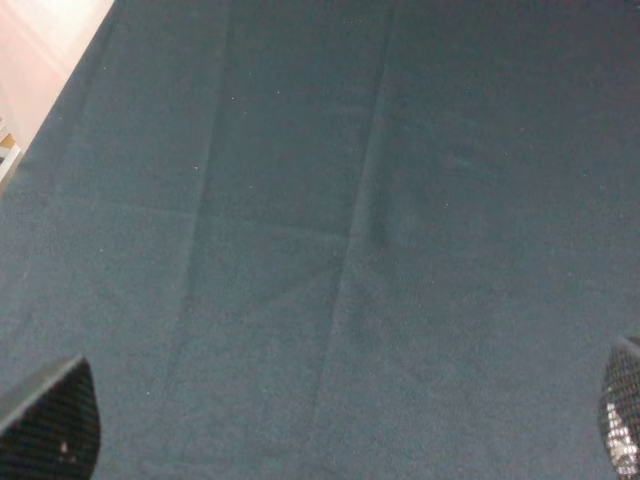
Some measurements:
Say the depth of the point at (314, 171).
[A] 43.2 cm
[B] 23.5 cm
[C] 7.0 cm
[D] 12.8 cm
A
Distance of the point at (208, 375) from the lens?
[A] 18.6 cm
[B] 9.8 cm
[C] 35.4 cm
C
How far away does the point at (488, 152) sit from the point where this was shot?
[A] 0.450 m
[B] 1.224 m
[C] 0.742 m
A
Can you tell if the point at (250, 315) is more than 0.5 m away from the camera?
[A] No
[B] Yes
A
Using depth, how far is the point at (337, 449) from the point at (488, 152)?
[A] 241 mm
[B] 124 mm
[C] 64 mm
A
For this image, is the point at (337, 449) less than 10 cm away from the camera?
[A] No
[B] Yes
A
